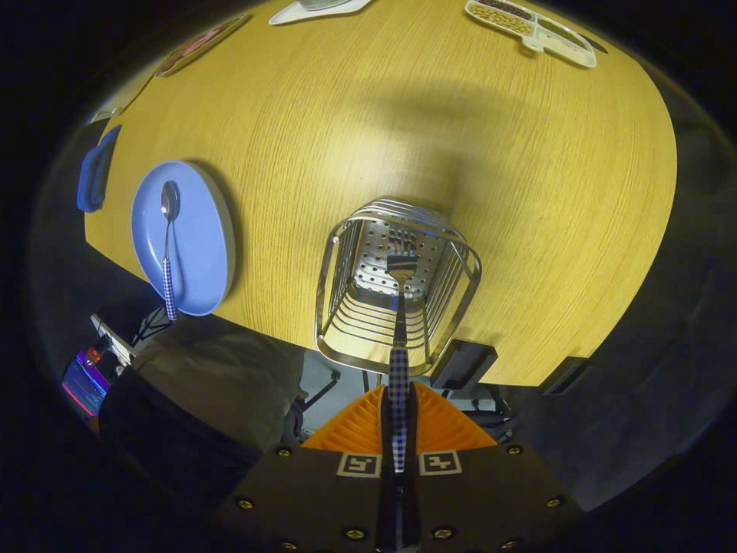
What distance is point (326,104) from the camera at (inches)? about 6.6 in
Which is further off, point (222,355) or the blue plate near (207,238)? point (222,355)
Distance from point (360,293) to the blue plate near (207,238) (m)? about 0.192 m
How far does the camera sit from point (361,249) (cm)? about 21.5 cm
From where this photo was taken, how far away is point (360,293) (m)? about 0.230 m
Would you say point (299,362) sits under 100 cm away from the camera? yes
